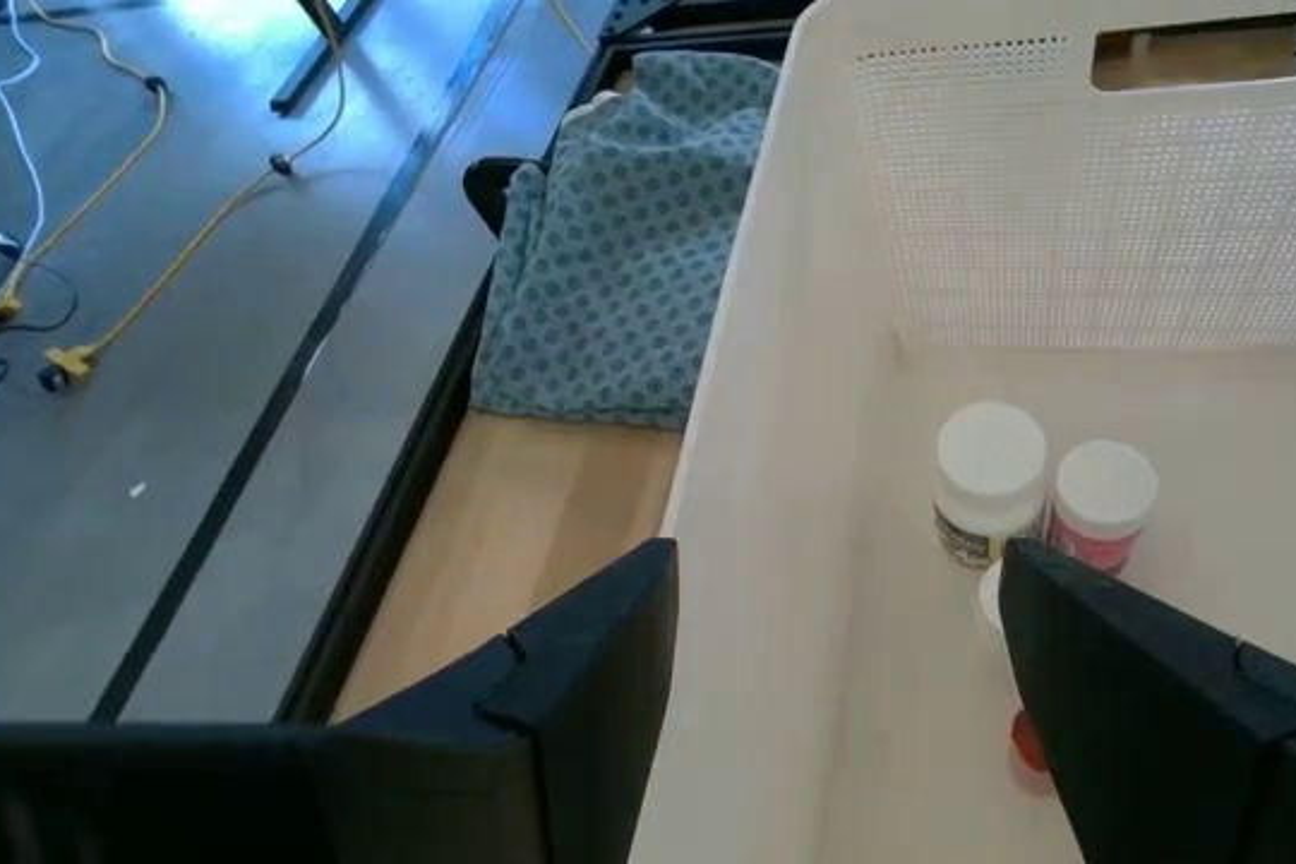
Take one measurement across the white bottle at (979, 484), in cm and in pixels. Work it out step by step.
Real size: about 4.4 cm
Opposite edges: (934, 484), (1045, 484)
Size in pixels = 1045 - 934 = 111 px
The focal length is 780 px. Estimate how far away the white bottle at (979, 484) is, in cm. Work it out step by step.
Depth = focal length * real size / size in pixels = 780 * 4.4 / 111 = 30.9 cm
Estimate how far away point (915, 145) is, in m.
0.354
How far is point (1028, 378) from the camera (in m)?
0.436
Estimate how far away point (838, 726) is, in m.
0.367
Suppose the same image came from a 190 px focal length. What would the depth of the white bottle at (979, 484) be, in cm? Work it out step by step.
Depth = focal length * real size / size in pixels = 190 * 4.4 / 111 = 7.5 cm
